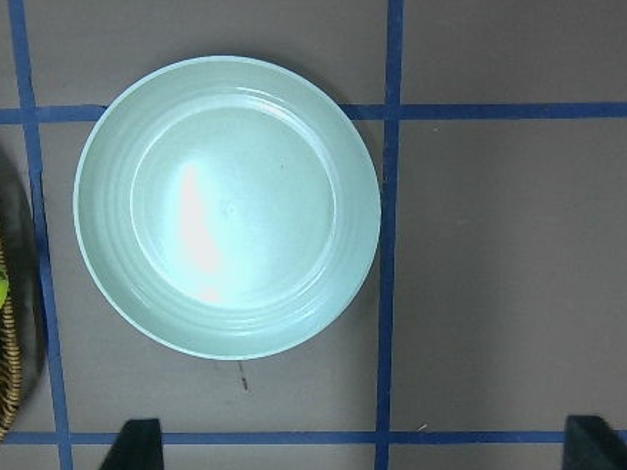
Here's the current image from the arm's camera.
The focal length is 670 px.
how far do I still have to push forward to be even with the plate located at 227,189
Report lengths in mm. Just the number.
298
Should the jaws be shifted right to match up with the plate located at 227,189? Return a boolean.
false
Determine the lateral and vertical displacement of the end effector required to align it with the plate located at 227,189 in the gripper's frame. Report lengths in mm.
76 to the left and 32 up
